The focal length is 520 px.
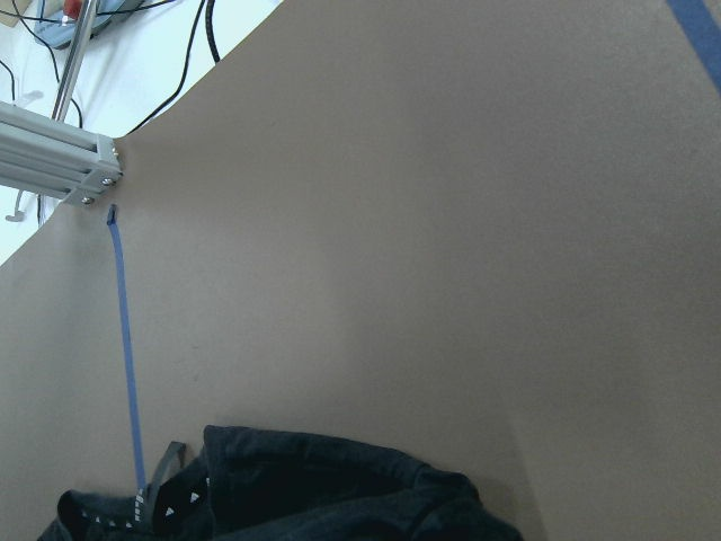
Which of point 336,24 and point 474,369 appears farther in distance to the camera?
point 336,24

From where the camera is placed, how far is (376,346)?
0.265m

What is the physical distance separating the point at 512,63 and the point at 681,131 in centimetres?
8.1

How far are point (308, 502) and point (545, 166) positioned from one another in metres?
0.200

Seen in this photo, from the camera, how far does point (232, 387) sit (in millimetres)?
323

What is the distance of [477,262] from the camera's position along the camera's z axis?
240mm

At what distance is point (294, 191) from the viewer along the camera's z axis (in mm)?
317

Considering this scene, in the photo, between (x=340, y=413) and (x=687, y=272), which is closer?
(x=687, y=272)

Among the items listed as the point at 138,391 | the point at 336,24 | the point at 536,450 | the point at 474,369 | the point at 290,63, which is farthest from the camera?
the point at 138,391

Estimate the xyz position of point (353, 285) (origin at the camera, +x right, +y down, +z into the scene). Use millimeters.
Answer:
(-5, 9, 279)

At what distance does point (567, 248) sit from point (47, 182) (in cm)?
39.4

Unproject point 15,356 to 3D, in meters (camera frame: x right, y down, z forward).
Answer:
(-0.346, 0.088, 0.518)

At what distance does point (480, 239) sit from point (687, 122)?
0.092 meters

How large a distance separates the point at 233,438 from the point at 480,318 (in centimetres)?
15.8

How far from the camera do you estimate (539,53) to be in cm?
23.6

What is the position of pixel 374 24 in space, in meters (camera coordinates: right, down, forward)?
(0.007, -0.140, 0.297)

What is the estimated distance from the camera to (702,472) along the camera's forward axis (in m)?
0.179

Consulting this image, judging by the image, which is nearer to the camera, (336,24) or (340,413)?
(340,413)

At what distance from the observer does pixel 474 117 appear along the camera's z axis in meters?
0.251

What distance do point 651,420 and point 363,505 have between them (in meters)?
0.117

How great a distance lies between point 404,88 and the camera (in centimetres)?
27.8

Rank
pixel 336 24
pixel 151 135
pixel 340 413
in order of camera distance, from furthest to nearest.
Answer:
pixel 151 135 > pixel 336 24 > pixel 340 413

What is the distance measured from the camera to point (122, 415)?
39.2cm
